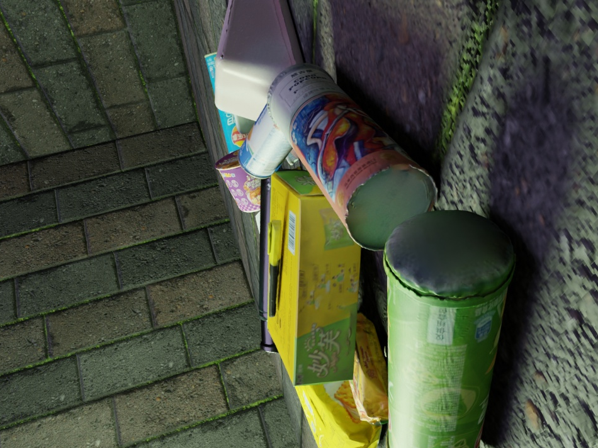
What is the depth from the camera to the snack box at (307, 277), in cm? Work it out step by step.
Opposite edges: (307, 172), (307, 384)
Actual span parallel to the image plane ≈ 24.2 cm
Apparent span = 384 - 172 = 212 px
Focal length ≈ 580 px
Distance = focal length · actual span / apparent span = 580 · 24.2 / 212 = 66.2 cm
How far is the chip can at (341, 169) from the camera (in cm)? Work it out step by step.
Opposite edges: (277, 75), (403, 221)
Actual span parallel to the image plane ≈ 15.9 cm
Apparent span = √((403 - 277)² + (221 - 75)²) = 193 px
Distance = focal length · actual span / apparent span = 580 · 15.9 / 193 = 47.8 cm
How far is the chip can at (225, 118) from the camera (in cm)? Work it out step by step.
Opposite edges: (214, 52), (238, 149)
Actual span parallel to the image plane ≈ 19.5 cm
Apparent span = √((238 - 214)² + (149 - 52)²) = 100 px
Distance = focal length · actual span / apparent span = 580 · 19.5 / 100 = 113.1 cm
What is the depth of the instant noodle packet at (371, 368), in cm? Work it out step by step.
Opposite edges: (366, 317), (368, 423)
Actual span parallel to the image plane ≈ 12.6 cm
Apparent span = √((368 - 366)² + (423 - 317)²) = 106 px
Distance = focal length · actual span / apparent span = 580 · 12.6 / 106 = 68.9 cm
